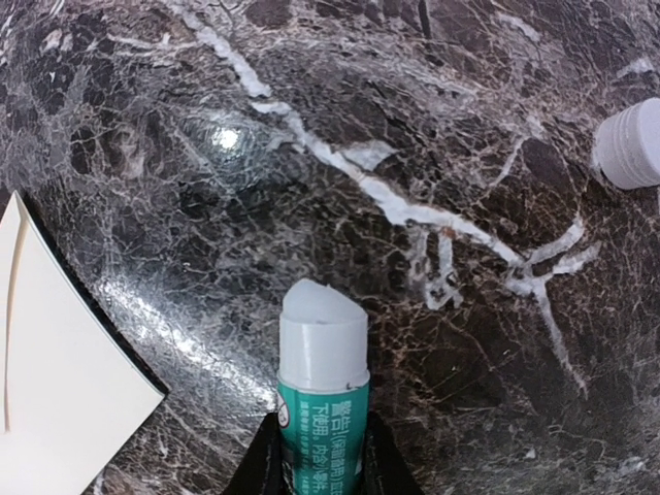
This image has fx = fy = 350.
The spot at pixel x=238, y=108 has a depth from the camera of 3.9 inches.
The spot at pixel x=221, y=113 has a depth from the camera of 3.9 inches.
The spot at pixel x=296, y=71 has a depth from the camera of 3.8 inches.
The spot at pixel x=380, y=345 has a depth from the camera of 3.7 inches.
The spot at pixel x=284, y=177 has a depth from the camera of 3.8 inches.
The spot at pixel x=145, y=244 has a depth from the camera of 4.1 inches.
A string stretched from the spot at pixel x=284, y=177 to the spot at pixel x=145, y=244 would measure 2.0 inches.
The distance from the camera to the spot at pixel x=354, y=135 comes out to 3.7 inches.
